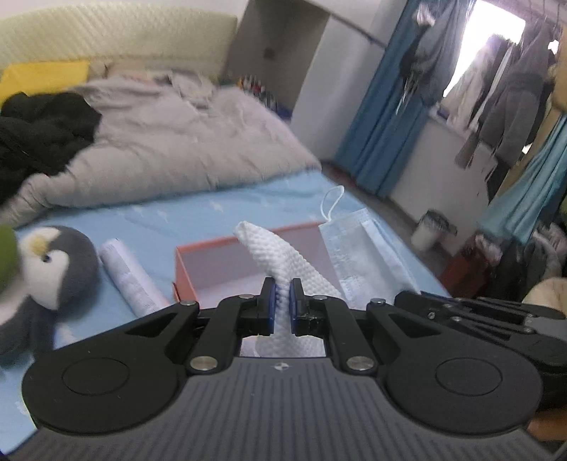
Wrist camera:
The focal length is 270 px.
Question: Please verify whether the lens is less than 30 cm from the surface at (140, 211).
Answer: No.

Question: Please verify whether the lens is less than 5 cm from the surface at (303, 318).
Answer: No.

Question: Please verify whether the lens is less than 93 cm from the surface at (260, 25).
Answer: No.

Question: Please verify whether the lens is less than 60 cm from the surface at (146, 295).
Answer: Yes.

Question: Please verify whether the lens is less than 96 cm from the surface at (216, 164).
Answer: Yes.

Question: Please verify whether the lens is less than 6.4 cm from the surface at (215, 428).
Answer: Yes.

